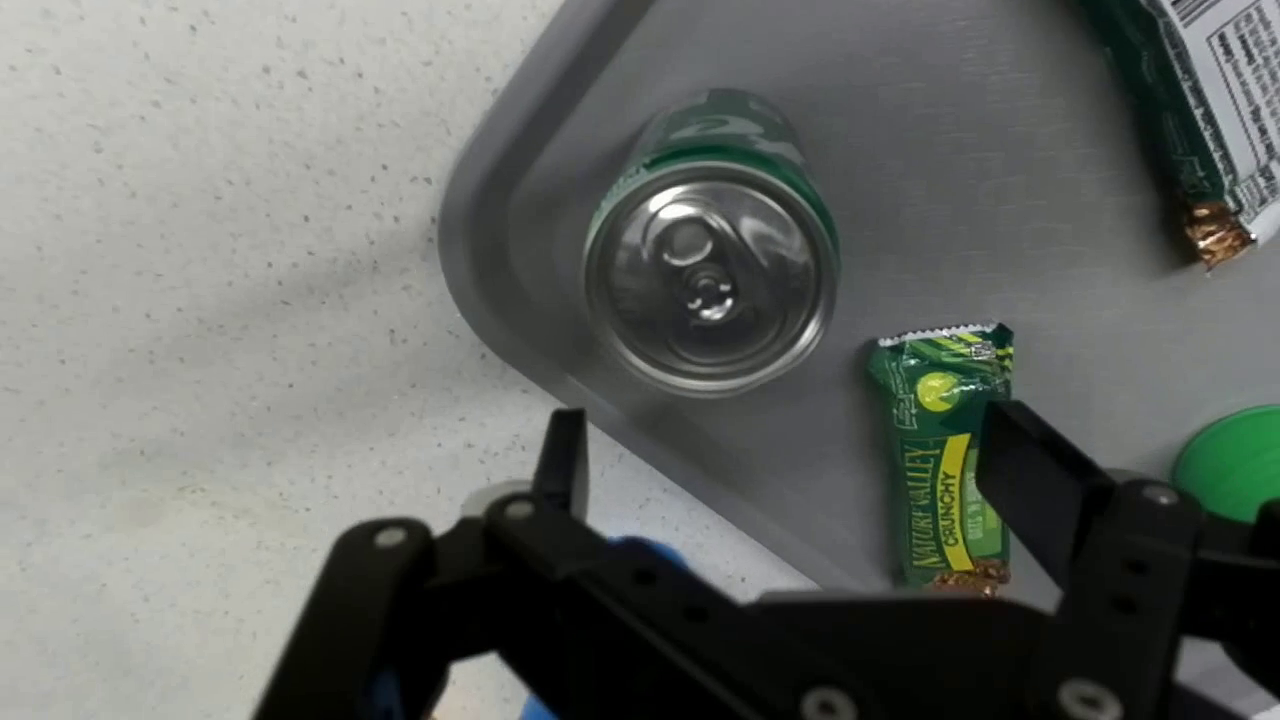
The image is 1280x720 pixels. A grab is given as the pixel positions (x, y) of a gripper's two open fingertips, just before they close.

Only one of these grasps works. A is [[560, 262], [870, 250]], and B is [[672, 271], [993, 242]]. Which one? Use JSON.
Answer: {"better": "A", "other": "finger_hits_object"}

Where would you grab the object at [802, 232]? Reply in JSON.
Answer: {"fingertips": [[557, 239], [869, 243]]}

